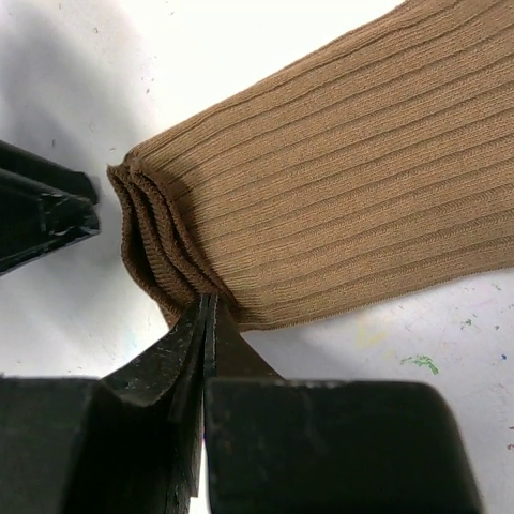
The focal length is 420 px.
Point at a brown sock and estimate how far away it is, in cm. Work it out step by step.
Pixel: (381, 170)
Edge pixels: (320, 49), (383, 298)
Span in the image = √((383 − 320)² + (298 − 49)²) = 257 px
True span ≈ 7.7 cm
Distance from the camera = focal length × true span / span in the image = 420 × 7.7 / 257 = 12.6 cm
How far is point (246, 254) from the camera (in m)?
0.14
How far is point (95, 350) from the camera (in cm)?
19.3
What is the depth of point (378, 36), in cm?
11.6
